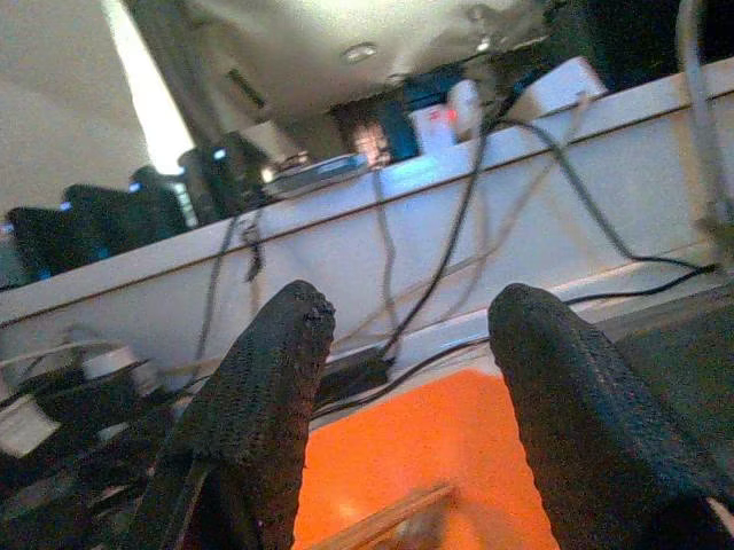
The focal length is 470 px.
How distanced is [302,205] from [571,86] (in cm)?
31.9

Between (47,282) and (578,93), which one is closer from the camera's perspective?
(578,93)

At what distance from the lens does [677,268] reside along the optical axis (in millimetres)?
532

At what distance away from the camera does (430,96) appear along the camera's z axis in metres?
0.581

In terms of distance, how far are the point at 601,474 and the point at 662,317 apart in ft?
1.586

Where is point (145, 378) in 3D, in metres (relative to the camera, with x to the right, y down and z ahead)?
(-0.257, 0.119, 0.525)

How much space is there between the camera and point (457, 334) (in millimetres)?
555

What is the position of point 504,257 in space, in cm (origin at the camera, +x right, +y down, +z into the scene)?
(15.6, -2.0, 55.2)

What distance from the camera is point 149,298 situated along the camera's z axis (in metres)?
0.579

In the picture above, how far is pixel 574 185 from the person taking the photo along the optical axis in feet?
1.770

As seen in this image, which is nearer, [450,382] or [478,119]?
[450,382]

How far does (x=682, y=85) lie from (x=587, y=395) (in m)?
0.582

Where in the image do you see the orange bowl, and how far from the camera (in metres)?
(424, 460), 0.267 metres

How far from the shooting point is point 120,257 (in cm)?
56.2

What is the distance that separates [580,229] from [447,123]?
0.205 metres

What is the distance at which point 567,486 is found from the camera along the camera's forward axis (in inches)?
2.83

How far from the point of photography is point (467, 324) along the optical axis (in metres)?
0.556

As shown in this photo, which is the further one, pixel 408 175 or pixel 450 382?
pixel 408 175
